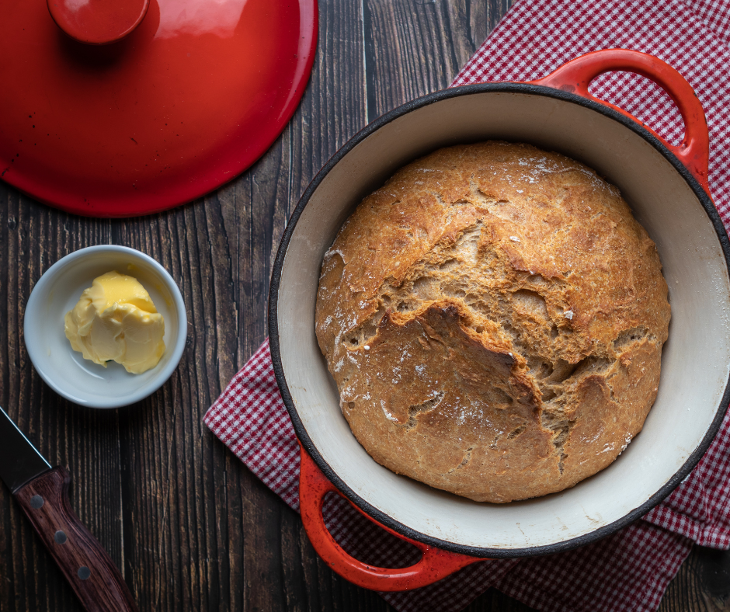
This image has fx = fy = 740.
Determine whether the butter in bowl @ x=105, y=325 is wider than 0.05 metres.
Yes
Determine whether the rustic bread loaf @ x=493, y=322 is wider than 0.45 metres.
No
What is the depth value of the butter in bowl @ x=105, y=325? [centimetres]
44.1 centimetres
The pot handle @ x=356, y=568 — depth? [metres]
0.377 metres
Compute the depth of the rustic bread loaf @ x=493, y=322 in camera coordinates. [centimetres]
36.8 centimetres
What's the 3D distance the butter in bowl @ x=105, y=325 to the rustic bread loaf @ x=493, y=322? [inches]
9.1 inches
